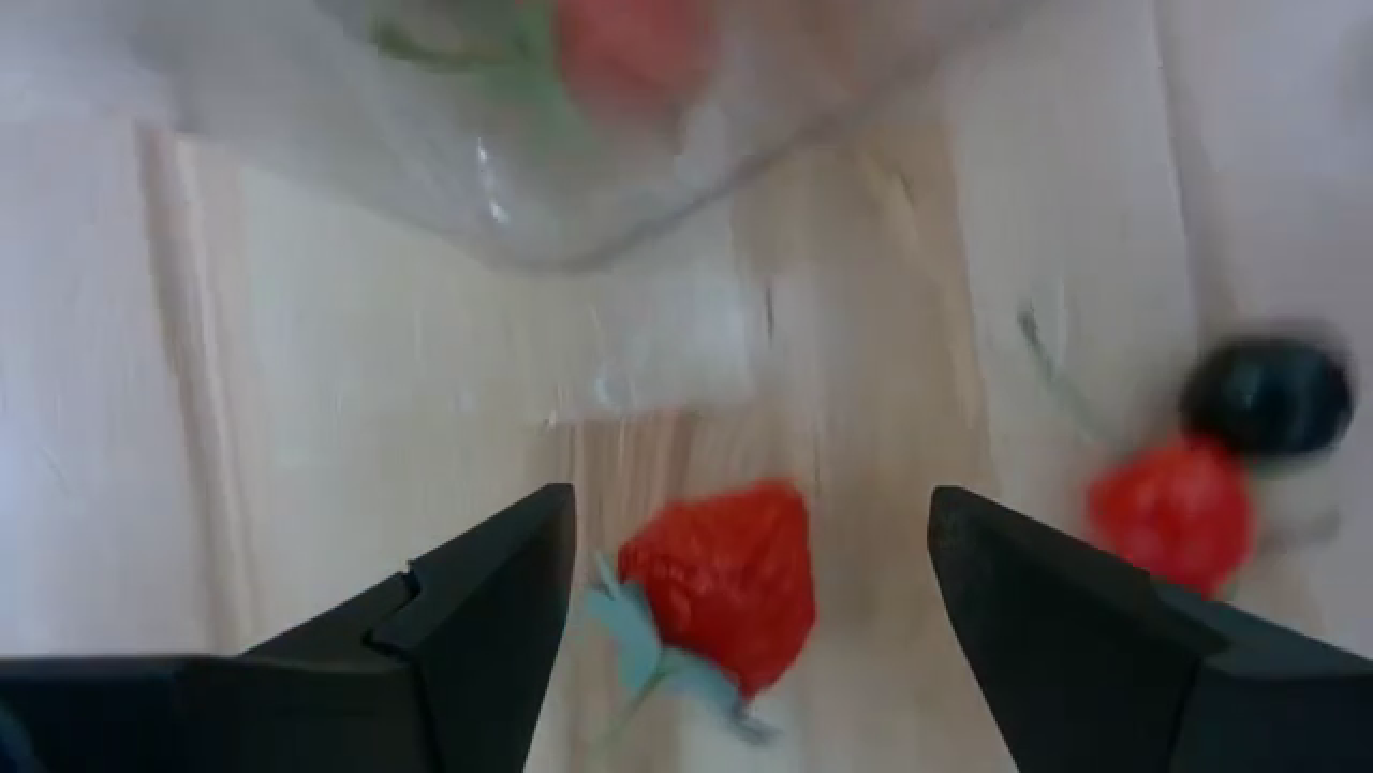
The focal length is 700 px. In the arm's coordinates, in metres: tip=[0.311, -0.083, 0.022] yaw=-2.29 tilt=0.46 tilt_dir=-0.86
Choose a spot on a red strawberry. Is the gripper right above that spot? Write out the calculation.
Red strawberry: pixel (719, 591)
Spot straight below the gripper: (753, 513)
Gap right in the picture: about -0.006 m
Gap up in the picture: about -0.012 m
Picture right, in the arm's axes = (cos(yaw), sin(yaw)) = (cos(-2.29), sin(-2.29)) = (-0.659, -0.752)
Picture up, in the arm's axes = (-sin(yaw), cos(yaw)) = (0.752, -0.659)
Move = gap right * picture right + gap up * picture up = -0.006 * (-0.659, -0.752) + (-0.012) * (0.752, -0.659) = (-0.005, 0.012) m
Goal = tip + move = (0.311, -0.083) + (-0.005, 0.012) = (0.306, -0.071) m
Distance to move = sqrt((-0.005)^2 + 0.012^2) = 0.013 m
Lined up (within 0.02 m)? 0.013 < 0.02, so yes
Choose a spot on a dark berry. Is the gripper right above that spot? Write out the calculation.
Dark berry: pixel (1266, 398)
Spot straight below the gripper: (753, 513)
Gap right in the picture: about 0.085 m
Gap up in the picture: about 0.018 m
Picture right, in the arm's axes = (cos(yaw), sin(yaw)) = (cos(-2.29), sin(-2.29)) = (-0.659, -0.752)
Picture up, in the arm's axes = (-sin(yaw), cos(yaw)) = (0.752, -0.659)
Move = gap right * picture right + gap up * picture up = 0.085 * (-0.659, -0.752) + 0.018 * (0.752, -0.659) = (-0.042, -0.076) m
Goal = tip + move = (0.311, -0.083) + (-0.042, -0.076) = (0.269, -0.159) m
Distance to move = sqrt((-0.042)^2 + (-0.076)^2) = 0.087 m
Lined up (within 0.02 m)? 0.087 >= 0.02, so no
